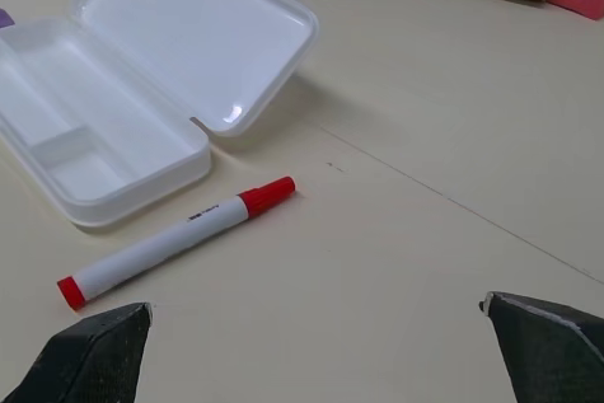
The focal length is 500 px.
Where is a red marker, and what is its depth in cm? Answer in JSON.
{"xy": [174, 243], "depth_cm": 25.3}
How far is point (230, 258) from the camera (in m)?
0.256
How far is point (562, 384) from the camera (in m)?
0.077
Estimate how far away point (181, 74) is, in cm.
31.7
